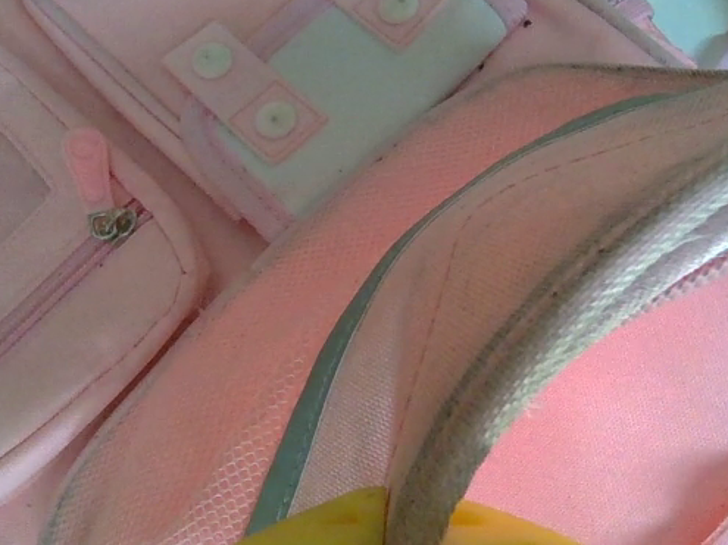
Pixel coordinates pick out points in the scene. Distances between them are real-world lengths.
The distance from the point at (652, 224) to the point at (725, 191) is 0.010 m.
The vector from the point at (478, 533) to the point at (544, 326) has a length of 0.027 m.
The segment joining the point at (647, 278) and the point at (562, 326) has a length of 0.013 m.
In camera coordinates, the point at (647, 278) has a depth of 0.071 m.
The distance from the camera to the point at (652, 224) is 0.070 m.
The camera is separated from the point at (562, 326) by 0.069 m.
From the look of it, the point at (459, 541) is 0.068 m from the camera.
In this image, the depth of the point at (725, 191) is roughly 0.070 m.
